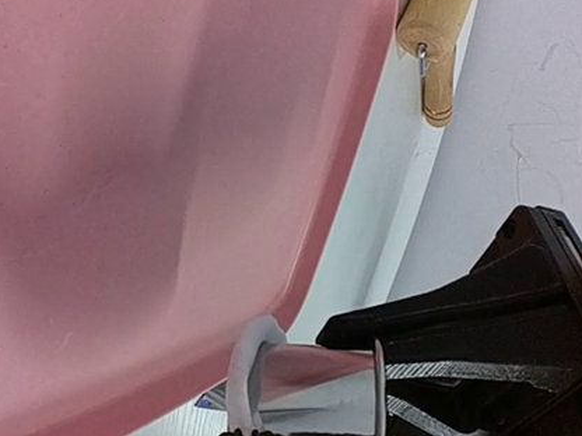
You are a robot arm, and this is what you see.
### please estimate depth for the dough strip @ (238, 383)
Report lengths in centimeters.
Somewhere near 10.4 centimeters.

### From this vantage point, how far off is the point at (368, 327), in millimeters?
That's 136 millimeters.

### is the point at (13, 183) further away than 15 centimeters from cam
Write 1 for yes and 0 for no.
0

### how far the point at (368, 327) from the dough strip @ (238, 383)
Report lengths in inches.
My estimate is 1.9 inches.

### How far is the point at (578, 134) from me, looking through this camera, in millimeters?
Approximately 552 millimeters.

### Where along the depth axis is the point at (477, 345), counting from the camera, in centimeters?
12.7 centimeters, roughly.

